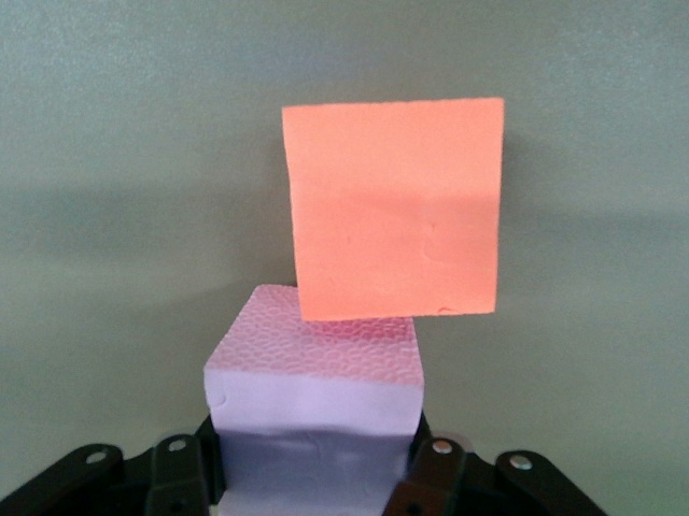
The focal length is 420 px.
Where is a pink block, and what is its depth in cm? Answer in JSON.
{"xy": [314, 402], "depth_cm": 10.9}
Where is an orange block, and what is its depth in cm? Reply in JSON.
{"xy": [395, 180], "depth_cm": 11.0}
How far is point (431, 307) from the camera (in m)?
0.121
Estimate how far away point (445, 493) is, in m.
0.089
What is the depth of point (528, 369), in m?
0.196
